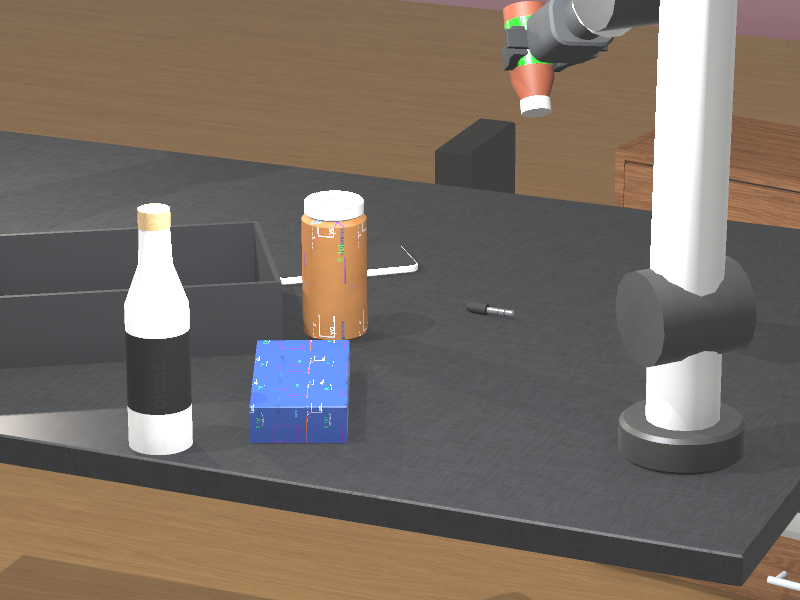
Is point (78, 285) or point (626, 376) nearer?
point (626, 376)

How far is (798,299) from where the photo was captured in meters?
3.35

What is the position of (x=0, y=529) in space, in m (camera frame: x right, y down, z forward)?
(-0.613, 0.352, 4.871)

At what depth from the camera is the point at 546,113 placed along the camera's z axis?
3106 mm

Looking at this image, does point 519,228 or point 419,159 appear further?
point 419,159

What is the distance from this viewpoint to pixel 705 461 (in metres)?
2.90

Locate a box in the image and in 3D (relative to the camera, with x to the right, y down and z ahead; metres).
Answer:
[300,392], at (-0.094, 0.087, 2.998)

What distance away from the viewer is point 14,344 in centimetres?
315.7

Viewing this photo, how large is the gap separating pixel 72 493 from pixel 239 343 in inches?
73.27

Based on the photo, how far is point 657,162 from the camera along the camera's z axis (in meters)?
2.84

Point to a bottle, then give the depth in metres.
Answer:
(157, 343), 2.913 metres

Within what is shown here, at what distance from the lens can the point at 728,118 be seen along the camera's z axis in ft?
9.26

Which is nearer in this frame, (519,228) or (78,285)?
(78,285)

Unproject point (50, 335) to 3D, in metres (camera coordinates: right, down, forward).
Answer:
(-0.348, 0.035, 3.160)

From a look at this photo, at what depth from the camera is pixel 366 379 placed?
10.279ft

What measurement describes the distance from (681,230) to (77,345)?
667 millimetres

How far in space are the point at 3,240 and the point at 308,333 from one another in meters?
0.35

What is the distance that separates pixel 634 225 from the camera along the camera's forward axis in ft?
11.77

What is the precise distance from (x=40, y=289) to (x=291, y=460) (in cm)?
52.1
